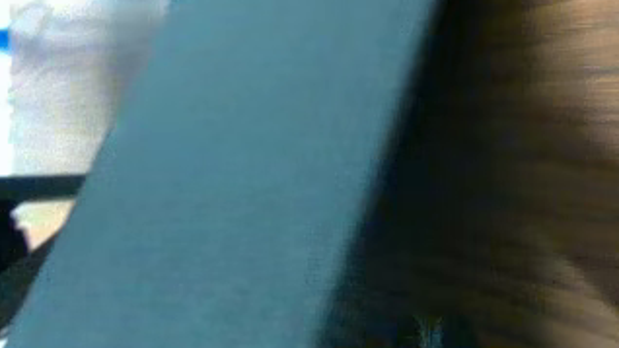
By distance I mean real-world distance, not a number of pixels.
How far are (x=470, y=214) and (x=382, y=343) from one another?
0.046m

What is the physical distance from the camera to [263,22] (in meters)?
0.162

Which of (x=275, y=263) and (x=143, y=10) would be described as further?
(x=143, y=10)

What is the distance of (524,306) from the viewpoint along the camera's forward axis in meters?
0.112

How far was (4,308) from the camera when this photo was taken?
273 millimetres

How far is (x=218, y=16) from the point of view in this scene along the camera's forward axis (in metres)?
0.202

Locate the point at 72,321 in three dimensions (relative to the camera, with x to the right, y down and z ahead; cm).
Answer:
(-6.0, 3.8, 18.1)

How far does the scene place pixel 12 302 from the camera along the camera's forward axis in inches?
10.76

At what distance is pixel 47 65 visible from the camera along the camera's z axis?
600 mm

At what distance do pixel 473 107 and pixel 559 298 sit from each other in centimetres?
4.0

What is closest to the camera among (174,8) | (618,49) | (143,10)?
(618,49)

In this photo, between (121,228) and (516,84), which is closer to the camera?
(516,84)

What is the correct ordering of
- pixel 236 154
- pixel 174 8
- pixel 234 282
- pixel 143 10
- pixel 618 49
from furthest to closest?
pixel 143 10, pixel 174 8, pixel 236 154, pixel 234 282, pixel 618 49

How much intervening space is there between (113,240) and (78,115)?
32.0 cm

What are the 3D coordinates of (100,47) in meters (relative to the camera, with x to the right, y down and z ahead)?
(-0.127, -0.079, 0.414)

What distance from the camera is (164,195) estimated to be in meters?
0.166

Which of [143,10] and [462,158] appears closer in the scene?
[462,158]

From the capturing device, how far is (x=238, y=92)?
15.4 centimetres

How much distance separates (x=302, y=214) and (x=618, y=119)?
5.2 cm

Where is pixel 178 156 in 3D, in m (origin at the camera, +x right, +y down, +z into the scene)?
(-0.033, -0.005, 0.171)

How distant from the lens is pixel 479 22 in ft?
0.386

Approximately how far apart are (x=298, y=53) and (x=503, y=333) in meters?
0.070

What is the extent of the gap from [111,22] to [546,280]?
330 mm
